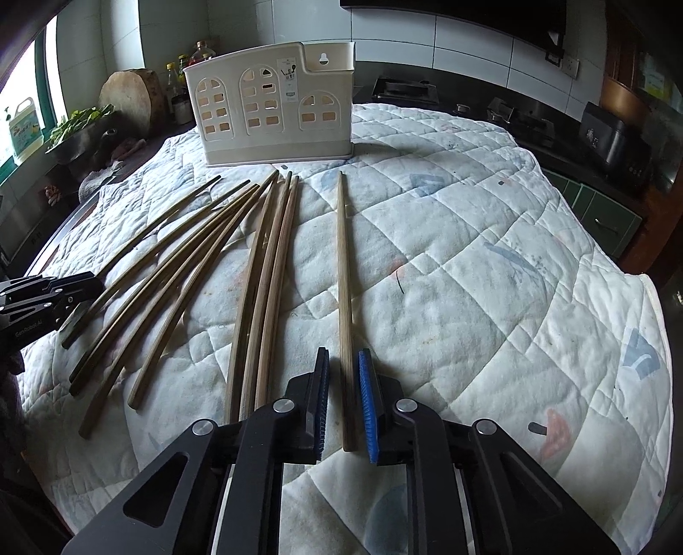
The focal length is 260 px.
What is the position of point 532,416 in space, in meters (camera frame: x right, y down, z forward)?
(0.102, 0.066, 0.099)

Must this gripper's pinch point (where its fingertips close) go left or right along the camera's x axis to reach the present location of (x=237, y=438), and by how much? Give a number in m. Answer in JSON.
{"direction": "left", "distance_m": 0.031}

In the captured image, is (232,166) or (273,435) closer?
(273,435)

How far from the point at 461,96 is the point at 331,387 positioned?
1.157 metres

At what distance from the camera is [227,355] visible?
12.9 centimetres

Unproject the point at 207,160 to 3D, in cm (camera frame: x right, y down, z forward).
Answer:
(-17.1, -16.8, 27.7)

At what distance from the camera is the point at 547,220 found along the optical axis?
209 millimetres

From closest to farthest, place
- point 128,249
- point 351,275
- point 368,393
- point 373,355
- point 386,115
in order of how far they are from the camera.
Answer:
point 368,393
point 373,355
point 351,275
point 128,249
point 386,115

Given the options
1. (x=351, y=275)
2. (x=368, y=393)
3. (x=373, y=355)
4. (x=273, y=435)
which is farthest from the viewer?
(x=351, y=275)

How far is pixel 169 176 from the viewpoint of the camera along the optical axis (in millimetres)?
285

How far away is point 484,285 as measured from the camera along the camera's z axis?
0.156 meters

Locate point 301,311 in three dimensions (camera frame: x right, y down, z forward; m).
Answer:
(-0.022, 0.011, 0.147)

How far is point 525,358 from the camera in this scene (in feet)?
0.399

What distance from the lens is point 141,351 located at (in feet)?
0.415

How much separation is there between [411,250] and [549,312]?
11.1 cm

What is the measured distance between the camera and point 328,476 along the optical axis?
0.301 feet

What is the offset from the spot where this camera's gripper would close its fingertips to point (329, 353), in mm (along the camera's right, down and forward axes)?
(-6, -5, 1)

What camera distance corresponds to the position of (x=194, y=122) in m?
0.600

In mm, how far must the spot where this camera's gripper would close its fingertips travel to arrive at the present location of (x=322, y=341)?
15

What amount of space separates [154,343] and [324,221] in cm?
14.7

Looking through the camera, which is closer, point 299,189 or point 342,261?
point 342,261

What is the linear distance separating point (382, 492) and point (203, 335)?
0.124m

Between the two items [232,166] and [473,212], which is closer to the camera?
[473,212]

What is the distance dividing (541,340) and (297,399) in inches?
5.81

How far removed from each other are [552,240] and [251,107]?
0.335 m

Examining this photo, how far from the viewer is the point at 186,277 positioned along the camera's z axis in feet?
0.533

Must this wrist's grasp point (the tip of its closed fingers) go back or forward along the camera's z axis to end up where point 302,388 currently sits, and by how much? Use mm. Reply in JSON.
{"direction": "back", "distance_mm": 40}
